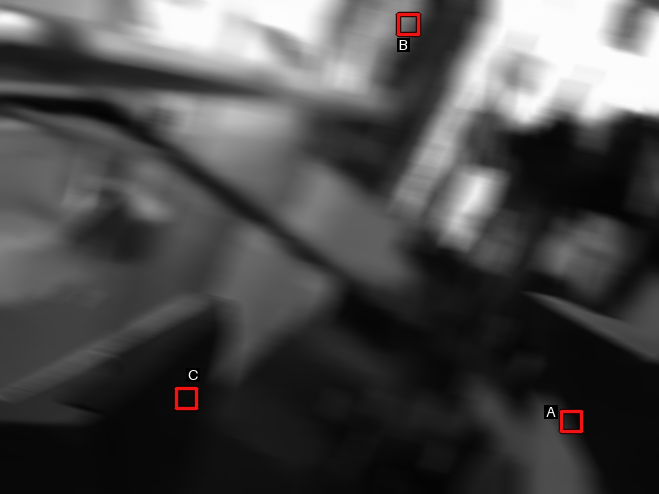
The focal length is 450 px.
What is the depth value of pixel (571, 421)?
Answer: 8.7 centimeters.
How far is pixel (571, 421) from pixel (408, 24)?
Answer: 193.8 centimeters.
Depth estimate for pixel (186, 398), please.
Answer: 8.4 centimeters.
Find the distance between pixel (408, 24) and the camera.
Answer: 176.8 centimeters.
